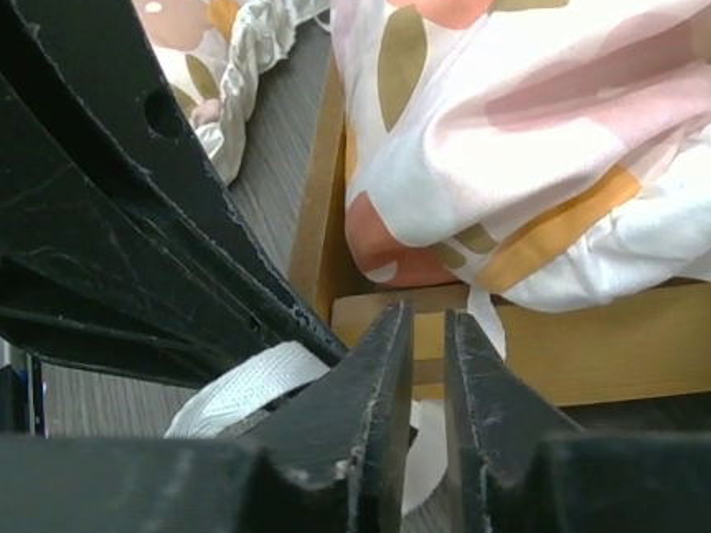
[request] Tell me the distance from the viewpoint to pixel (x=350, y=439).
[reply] 3.2 in.
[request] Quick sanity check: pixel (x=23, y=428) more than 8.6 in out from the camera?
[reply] Yep.
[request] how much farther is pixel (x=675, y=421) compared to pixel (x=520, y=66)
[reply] 4.5 in.
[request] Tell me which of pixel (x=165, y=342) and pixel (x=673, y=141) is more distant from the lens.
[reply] Pixel (x=165, y=342).
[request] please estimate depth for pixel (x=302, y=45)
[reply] 20.1 in.
